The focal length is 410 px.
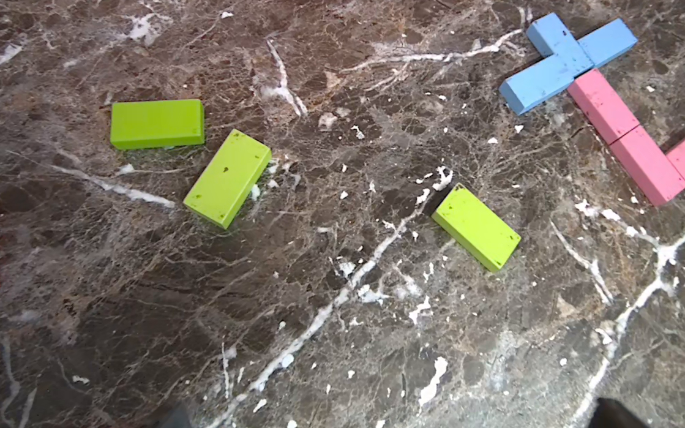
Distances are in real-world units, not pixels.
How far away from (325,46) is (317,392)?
0.822ft

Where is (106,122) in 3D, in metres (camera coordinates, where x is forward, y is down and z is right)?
(0.315, -0.063, -0.168)

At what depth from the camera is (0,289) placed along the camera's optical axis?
281mm

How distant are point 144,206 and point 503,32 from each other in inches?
13.03

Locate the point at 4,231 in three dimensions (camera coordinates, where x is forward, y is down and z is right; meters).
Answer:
(0.290, 0.009, -0.214)

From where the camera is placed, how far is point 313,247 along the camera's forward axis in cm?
29.8

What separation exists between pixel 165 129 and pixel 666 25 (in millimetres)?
483

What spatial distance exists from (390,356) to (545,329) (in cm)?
11.6

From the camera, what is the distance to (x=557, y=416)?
0.27 meters

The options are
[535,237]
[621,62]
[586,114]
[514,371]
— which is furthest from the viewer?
[621,62]

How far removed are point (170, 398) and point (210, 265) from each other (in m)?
0.08

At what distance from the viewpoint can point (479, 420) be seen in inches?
10.68

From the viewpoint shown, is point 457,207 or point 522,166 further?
point 522,166

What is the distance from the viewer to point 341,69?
0.34 meters

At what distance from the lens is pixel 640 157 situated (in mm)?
319

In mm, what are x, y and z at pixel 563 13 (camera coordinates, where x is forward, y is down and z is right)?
(375, -186, 220)

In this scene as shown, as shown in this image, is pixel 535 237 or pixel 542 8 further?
pixel 542 8

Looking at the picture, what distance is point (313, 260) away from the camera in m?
0.30

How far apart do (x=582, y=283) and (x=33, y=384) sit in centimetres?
36.6

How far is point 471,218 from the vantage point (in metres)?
0.29

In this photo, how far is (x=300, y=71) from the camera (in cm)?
33.8

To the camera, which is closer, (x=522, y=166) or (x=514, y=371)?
(x=514, y=371)

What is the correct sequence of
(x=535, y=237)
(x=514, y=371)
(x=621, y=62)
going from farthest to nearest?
(x=621, y=62) → (x=535, y=237) → (x=514, y=371)
